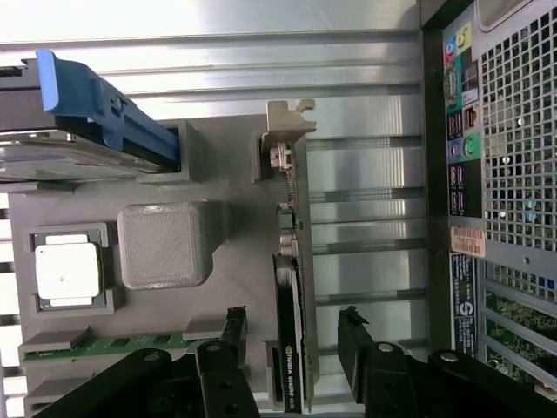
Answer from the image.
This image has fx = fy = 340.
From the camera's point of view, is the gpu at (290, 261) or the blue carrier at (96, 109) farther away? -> the gpu
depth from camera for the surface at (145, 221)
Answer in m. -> 0.110 m
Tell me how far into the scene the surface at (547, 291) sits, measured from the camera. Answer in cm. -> 16.6 cm
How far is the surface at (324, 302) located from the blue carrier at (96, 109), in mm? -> 210 mm
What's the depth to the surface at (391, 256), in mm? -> 263 mm
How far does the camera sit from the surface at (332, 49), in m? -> 0.255 m
